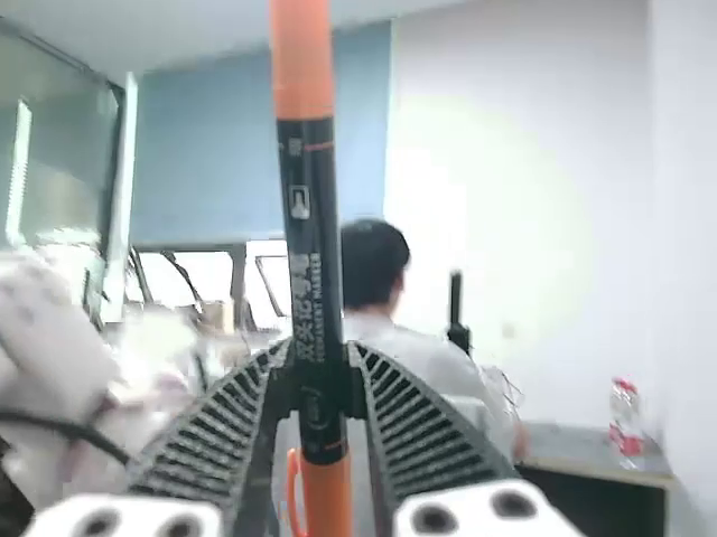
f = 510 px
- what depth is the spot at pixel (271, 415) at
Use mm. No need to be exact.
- 110 mm
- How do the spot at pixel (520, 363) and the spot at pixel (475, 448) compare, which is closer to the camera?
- The spot at pixel (475, 448)
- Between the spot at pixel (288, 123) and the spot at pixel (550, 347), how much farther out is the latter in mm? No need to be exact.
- 1778 mm
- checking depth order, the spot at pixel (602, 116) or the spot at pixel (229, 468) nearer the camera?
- The spot at pixel (229, 468)
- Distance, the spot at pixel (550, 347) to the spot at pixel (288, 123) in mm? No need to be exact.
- 1960 mm
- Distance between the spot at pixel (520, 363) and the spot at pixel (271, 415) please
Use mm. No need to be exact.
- 1969 mm
